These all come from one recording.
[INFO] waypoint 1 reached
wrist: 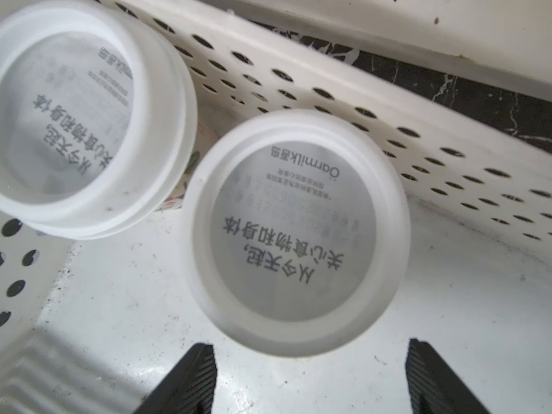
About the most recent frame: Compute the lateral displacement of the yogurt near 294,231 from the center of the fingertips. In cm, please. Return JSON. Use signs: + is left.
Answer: {"left_cm": 0.6}
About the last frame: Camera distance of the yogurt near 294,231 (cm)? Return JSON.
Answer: {"estimate_cm": 9.3}
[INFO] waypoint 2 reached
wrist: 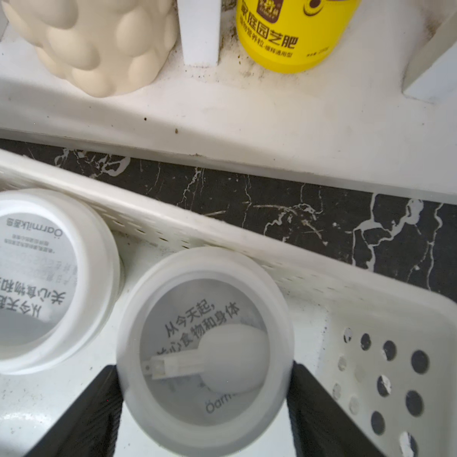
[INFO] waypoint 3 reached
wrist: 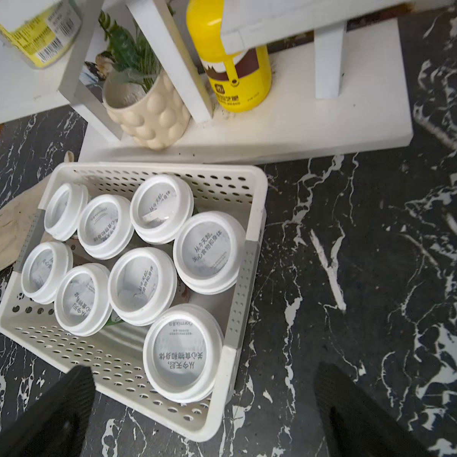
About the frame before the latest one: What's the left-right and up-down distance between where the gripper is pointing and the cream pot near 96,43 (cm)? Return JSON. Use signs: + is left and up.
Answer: {"left_cm": 6.0, "up_cm": 11.1}
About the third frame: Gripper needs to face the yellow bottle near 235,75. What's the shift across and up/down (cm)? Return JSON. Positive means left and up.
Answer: {"left_cm": -3.1, "up_cm": 10.5}
